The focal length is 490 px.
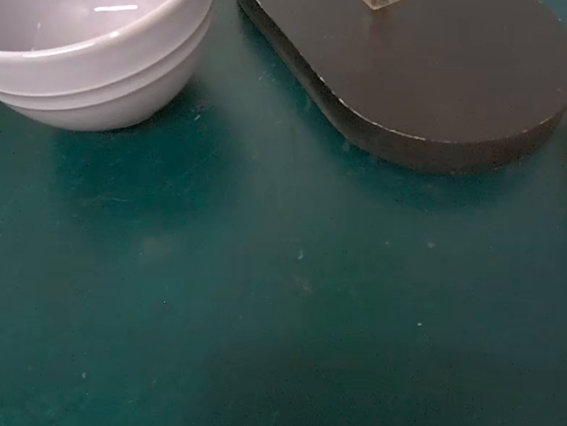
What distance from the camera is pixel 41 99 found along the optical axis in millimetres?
195

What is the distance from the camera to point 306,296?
0.619ft

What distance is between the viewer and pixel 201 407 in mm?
165

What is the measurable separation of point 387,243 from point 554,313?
0.06 metres

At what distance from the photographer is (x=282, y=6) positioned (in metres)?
0.27

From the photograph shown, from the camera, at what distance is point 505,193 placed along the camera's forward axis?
21.6 centimetres

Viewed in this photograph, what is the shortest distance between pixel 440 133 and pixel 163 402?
0.15 metres

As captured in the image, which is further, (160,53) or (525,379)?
(160,53)

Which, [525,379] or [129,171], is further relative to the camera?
[129,171]

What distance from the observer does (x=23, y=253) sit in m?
0.20

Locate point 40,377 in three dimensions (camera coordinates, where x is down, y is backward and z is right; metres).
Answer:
(0.055, -0.172, -0.088)

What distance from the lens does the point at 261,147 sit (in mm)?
235

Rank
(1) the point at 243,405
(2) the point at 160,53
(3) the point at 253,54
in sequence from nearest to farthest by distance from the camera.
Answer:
(1) the point at 243,405 → (2) the point at 160,53 → (3) the point at 253,54

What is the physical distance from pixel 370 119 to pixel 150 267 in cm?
11.1

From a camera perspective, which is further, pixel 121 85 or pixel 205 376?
pixel 121 85

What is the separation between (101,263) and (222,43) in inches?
5.71

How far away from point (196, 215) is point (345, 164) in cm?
7.2

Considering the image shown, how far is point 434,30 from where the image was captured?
250 millimetres

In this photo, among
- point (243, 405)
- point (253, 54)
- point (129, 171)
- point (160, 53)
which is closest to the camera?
point (243, 405)

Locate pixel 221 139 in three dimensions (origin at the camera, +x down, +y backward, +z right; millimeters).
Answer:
(-34, -238, -31)

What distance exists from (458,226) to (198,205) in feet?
0.37

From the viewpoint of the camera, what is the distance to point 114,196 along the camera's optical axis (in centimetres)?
21.9

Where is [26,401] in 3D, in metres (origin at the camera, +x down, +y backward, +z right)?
(0.061, -0.167, -0.090)
